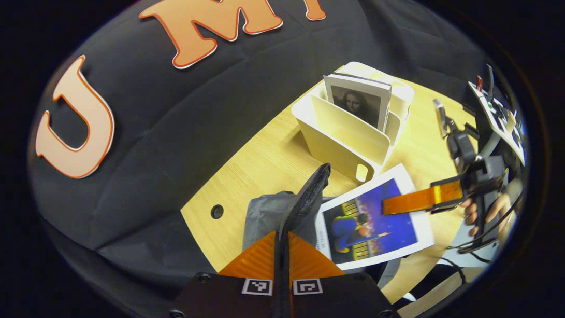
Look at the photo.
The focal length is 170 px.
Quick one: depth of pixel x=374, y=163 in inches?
16.8 in

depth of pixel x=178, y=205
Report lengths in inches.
21.1 in

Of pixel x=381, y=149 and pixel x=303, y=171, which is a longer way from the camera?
pixel x=303, y=171

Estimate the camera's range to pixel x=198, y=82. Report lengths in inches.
13.7 in

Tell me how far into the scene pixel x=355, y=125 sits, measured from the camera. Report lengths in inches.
14.8 in

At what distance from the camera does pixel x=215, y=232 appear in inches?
18.4 in

